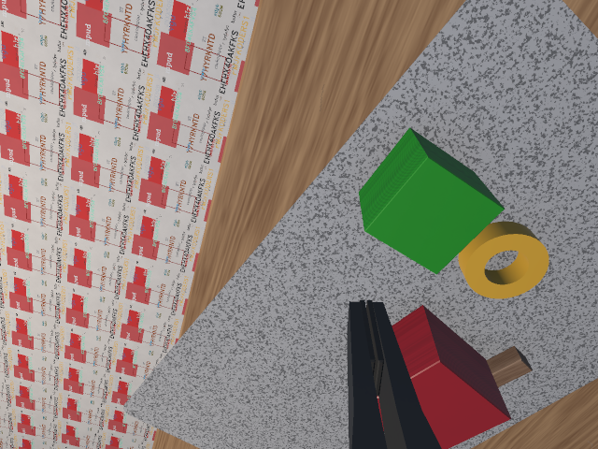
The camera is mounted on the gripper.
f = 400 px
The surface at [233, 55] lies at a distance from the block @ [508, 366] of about 0.938m.
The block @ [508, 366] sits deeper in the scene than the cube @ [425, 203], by 0.119m.
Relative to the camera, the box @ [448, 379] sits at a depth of 0.303m.
